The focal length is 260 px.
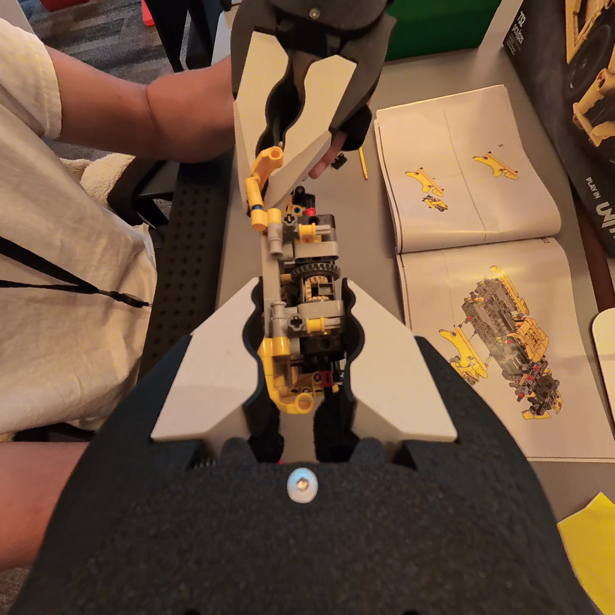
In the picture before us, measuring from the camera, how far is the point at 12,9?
5.263 ft

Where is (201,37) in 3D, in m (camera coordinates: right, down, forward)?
(-0.325, -0.831, 0.795)

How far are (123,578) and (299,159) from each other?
174mm

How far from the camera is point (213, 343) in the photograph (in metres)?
0.090

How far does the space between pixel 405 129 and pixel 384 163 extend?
71 millimetres

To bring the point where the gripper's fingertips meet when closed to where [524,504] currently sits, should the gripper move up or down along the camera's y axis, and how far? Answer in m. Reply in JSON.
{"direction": "down", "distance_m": 0.054}

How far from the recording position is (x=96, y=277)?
0.355 m

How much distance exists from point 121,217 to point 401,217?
548 millimetres

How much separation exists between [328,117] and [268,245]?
8.9 centimetres

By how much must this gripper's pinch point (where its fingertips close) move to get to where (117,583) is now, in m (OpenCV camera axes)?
(-0.028, 0.057, -0.113)

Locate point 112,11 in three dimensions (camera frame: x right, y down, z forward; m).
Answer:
(-1.451, -2.209, 1.924)

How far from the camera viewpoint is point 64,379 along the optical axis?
0.316 meters

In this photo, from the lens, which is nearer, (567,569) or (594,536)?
(567,569)

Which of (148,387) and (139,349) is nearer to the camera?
(148,387)

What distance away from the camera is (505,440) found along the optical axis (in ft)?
0.199

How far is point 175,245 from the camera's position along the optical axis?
419 mm

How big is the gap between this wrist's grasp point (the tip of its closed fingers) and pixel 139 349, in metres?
0.382

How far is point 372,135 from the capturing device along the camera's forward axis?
426mm

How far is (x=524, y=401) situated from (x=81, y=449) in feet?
1.634

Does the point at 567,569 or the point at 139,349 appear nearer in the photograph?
the point at 567,569

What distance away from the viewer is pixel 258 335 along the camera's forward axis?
0.104 m

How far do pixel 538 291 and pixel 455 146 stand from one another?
0.242m

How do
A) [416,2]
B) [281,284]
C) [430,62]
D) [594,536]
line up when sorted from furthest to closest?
[430,62]
[416,2]
[594,536]
[281,284]

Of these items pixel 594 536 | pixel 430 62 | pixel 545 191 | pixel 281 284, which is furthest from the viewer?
pixel 430 62

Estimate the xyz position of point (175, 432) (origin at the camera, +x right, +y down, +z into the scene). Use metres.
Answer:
(-0.032, 0.030, 0.063)

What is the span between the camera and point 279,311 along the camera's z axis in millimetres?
116

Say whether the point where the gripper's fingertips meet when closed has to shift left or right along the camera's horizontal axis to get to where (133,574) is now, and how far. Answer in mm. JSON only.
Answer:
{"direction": "left", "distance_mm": 26}
